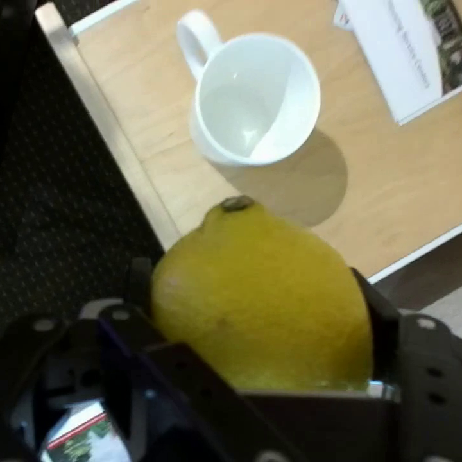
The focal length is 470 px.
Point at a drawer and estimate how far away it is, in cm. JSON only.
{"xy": [441, 183], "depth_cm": 45.2}
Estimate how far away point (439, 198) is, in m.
0.45
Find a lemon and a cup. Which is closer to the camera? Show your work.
Lemon: pixel (264, 282), depth: about 12.8 cm
Cup: pixel (256, 97), depth: about 42.4 cm
Depths: 12.8 < 42.4
Closer to the camera: lemon
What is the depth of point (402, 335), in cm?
11.9
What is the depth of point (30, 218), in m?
1.13
